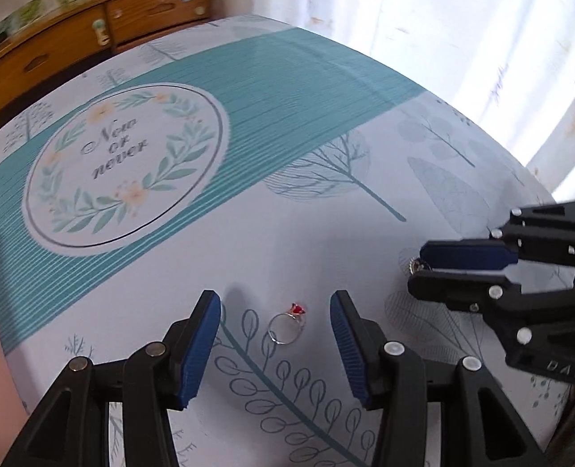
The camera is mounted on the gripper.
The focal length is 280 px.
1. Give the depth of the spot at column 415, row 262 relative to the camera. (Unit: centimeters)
15.2
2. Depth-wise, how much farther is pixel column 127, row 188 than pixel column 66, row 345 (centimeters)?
5.9
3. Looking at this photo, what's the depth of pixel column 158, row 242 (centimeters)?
15.4
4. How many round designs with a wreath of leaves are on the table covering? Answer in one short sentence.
There is one round design with a wreath of leaves.
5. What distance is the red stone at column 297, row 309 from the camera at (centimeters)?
14.1
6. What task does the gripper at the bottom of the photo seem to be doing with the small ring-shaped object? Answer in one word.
Grasping
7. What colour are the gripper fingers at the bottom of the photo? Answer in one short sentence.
The gripper fingers are black.
